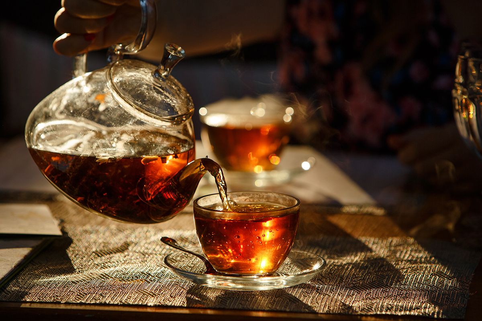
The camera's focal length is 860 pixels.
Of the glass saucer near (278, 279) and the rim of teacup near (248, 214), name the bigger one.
the glass saucer
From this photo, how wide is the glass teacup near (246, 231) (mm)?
85 millimetres
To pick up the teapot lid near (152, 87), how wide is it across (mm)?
84 millimetres
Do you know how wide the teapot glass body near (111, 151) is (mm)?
160 millimetres
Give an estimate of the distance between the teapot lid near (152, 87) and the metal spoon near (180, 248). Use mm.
148 millimetres
